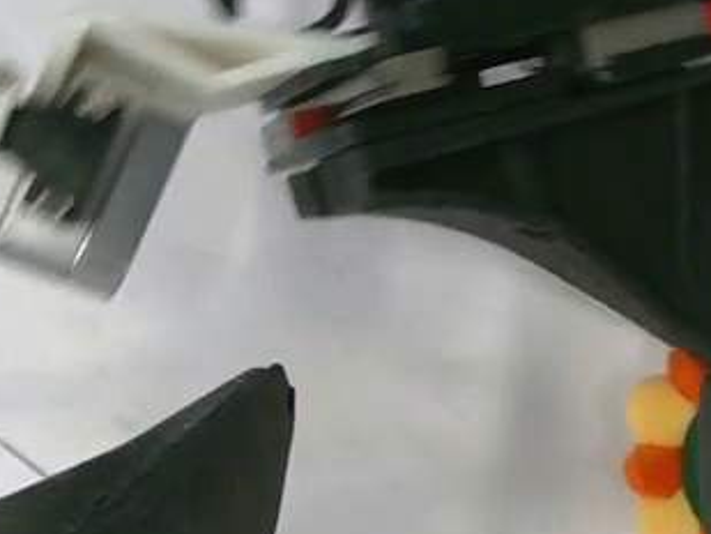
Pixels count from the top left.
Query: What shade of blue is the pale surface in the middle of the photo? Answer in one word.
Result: White
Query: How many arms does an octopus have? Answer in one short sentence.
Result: An octopus has eight arms.
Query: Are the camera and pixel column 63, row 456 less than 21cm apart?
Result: No.
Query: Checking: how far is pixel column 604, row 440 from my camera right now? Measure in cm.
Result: The camera sees pixel column 604, row 440 at a depth of 26.5cm.
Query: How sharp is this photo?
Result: Rather blurry
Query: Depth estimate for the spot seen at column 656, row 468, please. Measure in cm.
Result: The camera is separated from the spot seen at column 656, row 468 by 23.6cm.
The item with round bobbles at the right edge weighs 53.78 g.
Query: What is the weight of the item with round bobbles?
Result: 53.78 g
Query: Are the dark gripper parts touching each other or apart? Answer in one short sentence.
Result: The dark gripper parts are apart, with a gap between them.
